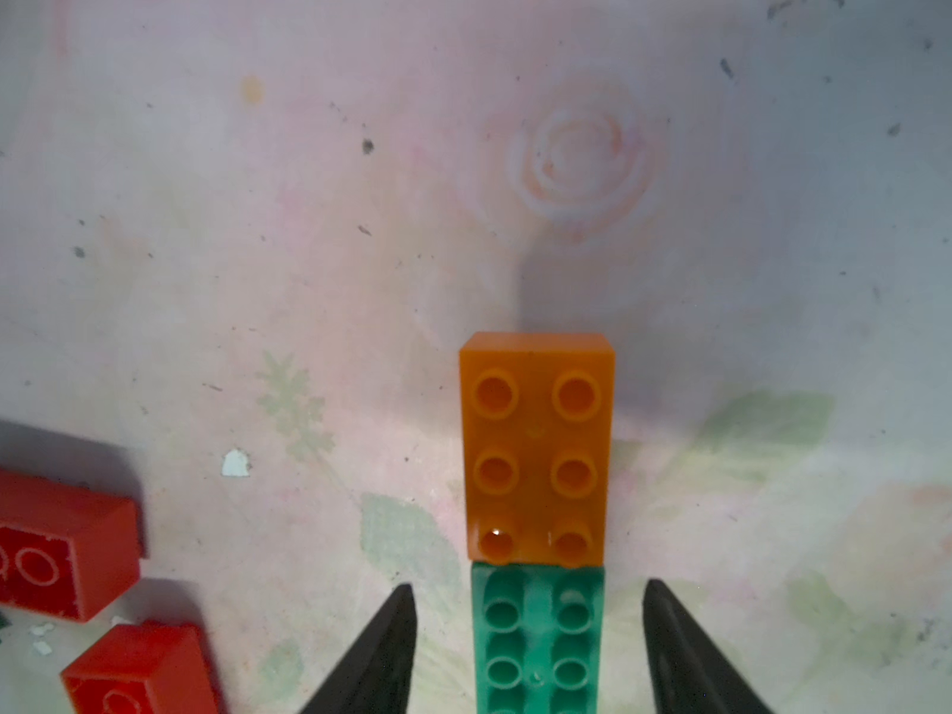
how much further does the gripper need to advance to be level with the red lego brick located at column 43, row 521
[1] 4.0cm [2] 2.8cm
2
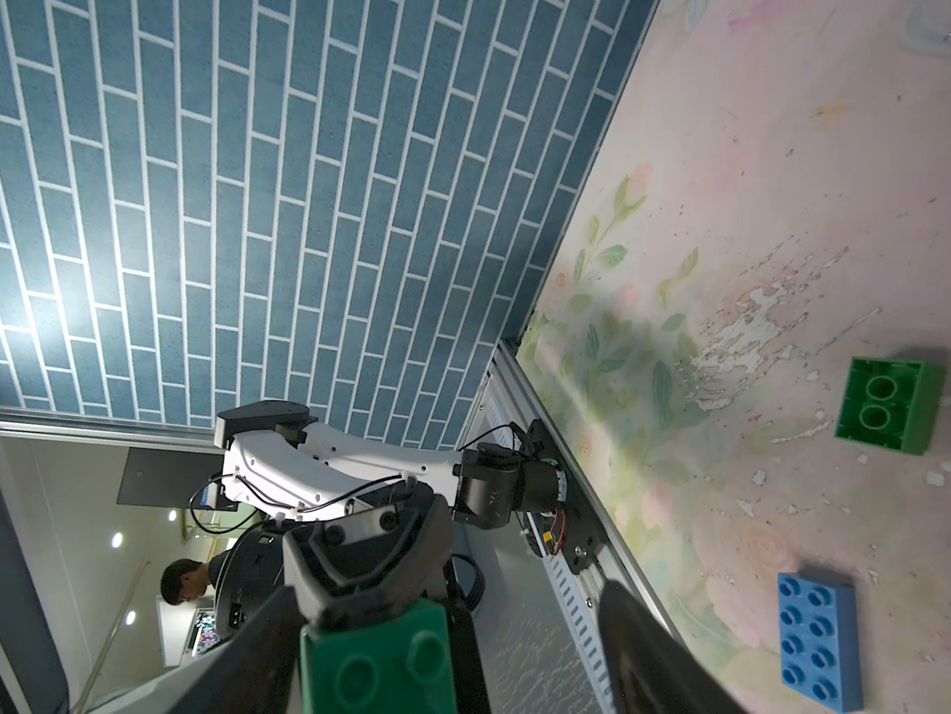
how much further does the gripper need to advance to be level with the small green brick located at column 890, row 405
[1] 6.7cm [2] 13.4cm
2
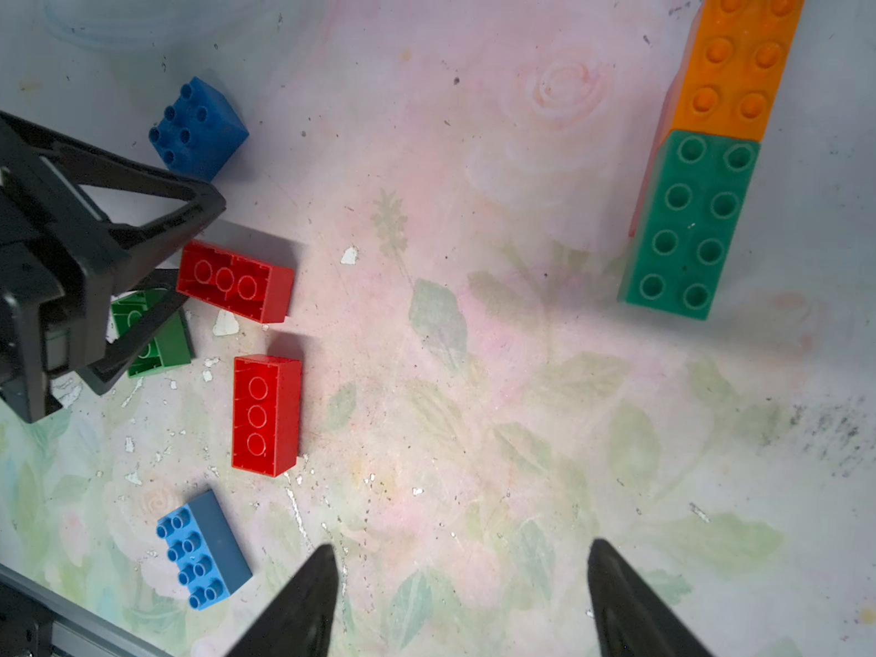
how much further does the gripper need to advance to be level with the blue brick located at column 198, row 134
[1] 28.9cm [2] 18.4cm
2
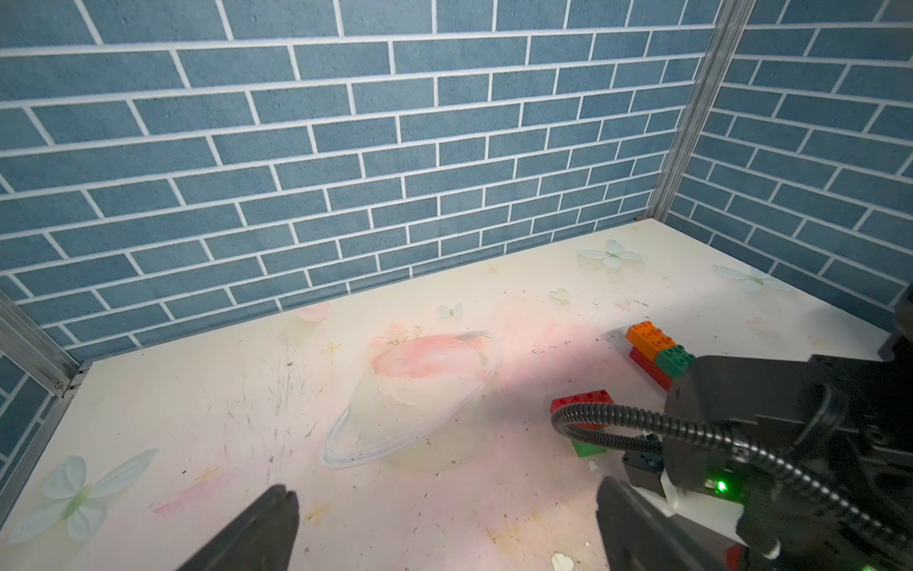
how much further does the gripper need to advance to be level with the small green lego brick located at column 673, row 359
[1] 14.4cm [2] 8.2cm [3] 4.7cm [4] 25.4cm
4
